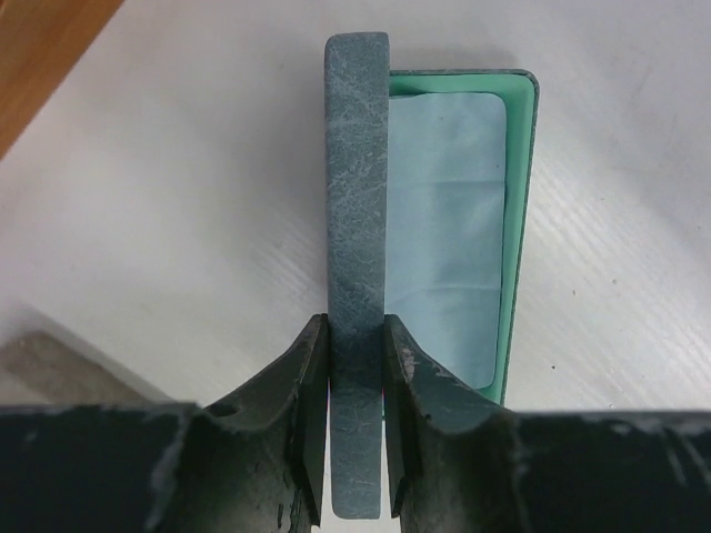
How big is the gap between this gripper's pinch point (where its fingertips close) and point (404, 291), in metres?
0.06

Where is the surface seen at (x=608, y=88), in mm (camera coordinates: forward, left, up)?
(189, -108, 78)

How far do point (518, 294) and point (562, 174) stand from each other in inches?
2.39

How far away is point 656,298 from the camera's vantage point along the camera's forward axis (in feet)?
0.72

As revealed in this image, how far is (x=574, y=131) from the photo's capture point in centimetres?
19.4

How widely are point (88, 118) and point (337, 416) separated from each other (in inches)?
6.55

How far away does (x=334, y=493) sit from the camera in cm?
14.3

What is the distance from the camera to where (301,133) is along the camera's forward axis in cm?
19.2

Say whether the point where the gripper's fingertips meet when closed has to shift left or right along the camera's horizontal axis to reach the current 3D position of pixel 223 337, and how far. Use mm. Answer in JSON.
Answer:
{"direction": "left", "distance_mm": 68}

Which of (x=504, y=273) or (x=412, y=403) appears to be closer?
(x=412, y=403)

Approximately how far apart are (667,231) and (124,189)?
258mm

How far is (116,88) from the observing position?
184 mm

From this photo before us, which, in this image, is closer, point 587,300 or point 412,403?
point 412,403

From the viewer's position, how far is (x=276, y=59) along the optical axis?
18.3 cm

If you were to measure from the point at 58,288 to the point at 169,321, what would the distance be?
5.5 centimetres

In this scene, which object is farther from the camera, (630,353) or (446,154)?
(630,353)

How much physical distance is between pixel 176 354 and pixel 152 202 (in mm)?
78

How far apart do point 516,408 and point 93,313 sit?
224 millimetres

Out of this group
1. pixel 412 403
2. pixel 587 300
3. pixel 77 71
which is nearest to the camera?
pixel 412 403

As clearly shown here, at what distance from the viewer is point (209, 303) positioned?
21.3cm

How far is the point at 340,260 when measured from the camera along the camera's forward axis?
126 millimetres

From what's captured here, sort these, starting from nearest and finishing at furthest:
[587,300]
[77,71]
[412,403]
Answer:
[412,403] → [77,71] → [587,300]

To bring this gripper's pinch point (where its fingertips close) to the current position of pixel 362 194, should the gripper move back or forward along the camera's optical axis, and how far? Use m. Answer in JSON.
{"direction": "back", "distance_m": 0.028}

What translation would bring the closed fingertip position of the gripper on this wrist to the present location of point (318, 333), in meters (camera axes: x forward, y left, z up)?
(-0.030, 0.010, 0.000)

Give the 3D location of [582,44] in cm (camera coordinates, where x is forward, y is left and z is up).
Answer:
(18.4, -9.4, 9.5)

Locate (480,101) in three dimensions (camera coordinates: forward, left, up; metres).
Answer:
(0.185, -0.051, 0.070)

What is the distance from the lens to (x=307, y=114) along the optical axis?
0.19 metres
